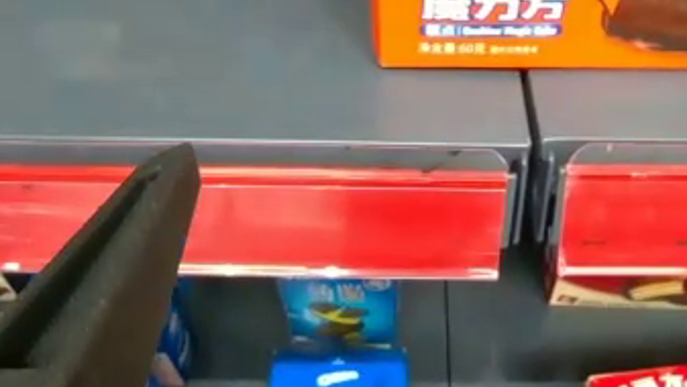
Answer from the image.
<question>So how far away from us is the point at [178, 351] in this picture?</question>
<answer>~0.595 metres</answer>
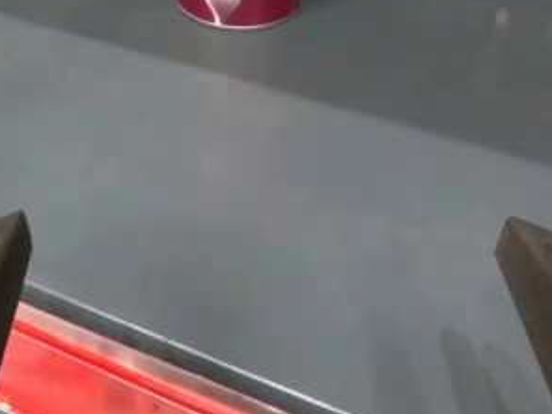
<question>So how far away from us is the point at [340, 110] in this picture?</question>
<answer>~0.251 metres</answer>
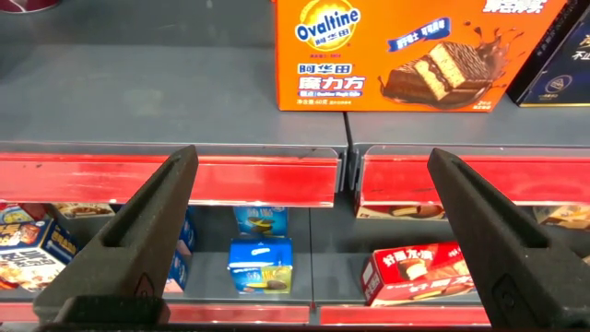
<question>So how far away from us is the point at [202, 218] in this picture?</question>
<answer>~0.639 metres</answer>
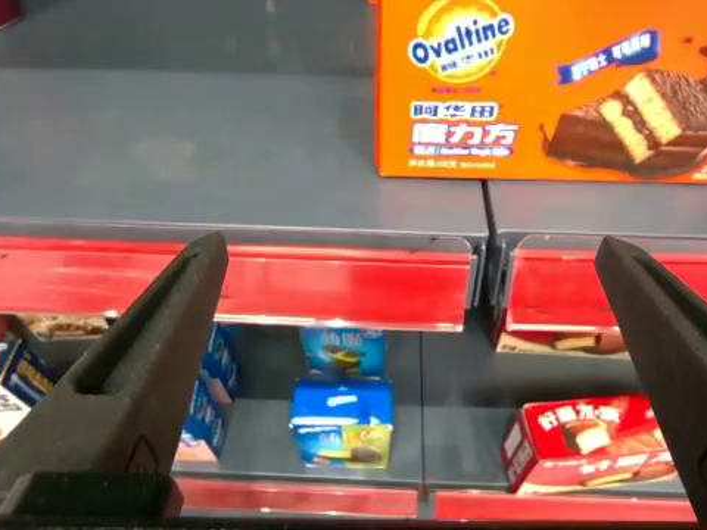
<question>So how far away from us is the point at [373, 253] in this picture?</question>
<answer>~0.225 metres</answer>
